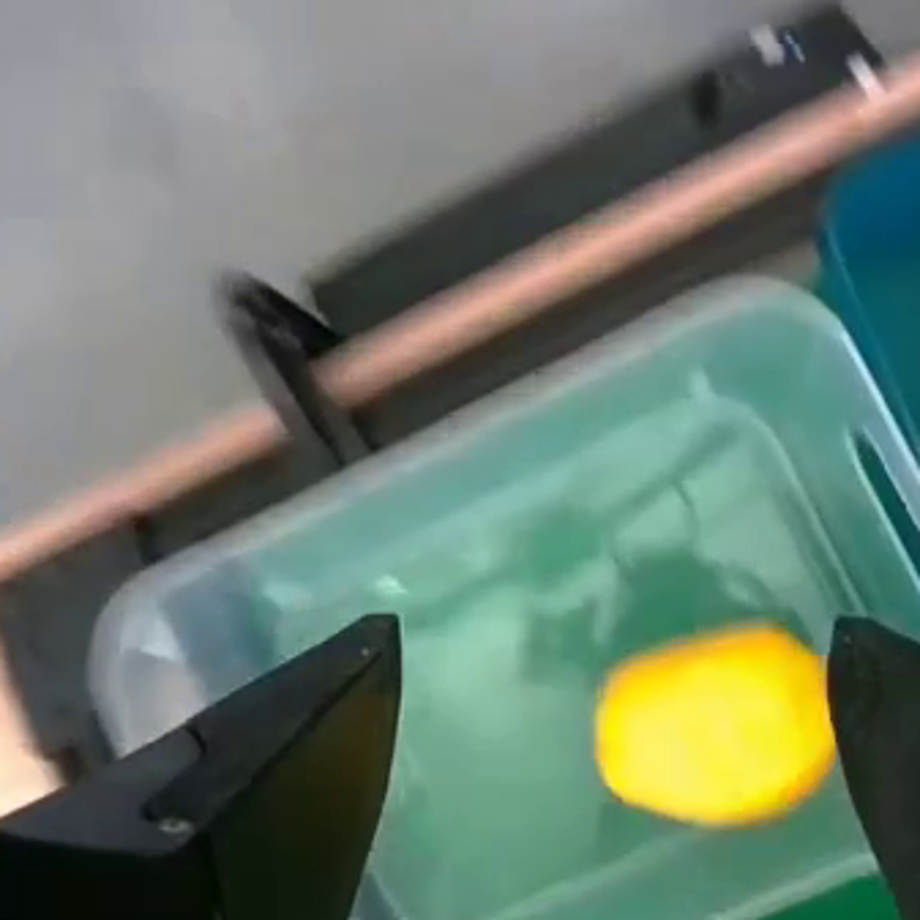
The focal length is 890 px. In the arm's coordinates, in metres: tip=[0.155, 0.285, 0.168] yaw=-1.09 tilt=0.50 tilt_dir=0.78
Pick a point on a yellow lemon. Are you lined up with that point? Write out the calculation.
Yellow lemon: pixel (713, 724)
Where the gripper would land: (667, 626)
Gap right in the picture ~ 0.013 m
Gap up in the picture ~ -0.026 m
Picture right, in the arm's axes = (cos(yaw), sin(yaw)) = (cos(-1.09), sin(-1.09)) = (0.462, -0.887)
Picture up, in the arm's axes = (-sin(yaw), cos(yaw)) = (0.887, 0.462)
Move = gap right * picture right + gap up * picture up = 0.013 * (0.462, -0.887) + (-0.026) * (0.887, 0.462) = (-0.017, -0.024) m
Goal = tip + move = (0.155, 0.285) + (-0.017, -0.024) = (0.138, 0.261) m
Length of the move = sqrt((-0.017)**2 + (-0.024)**2) = 0.029 m
Lined up (within 0.02 m)? 0.029 >= 0.02, so no
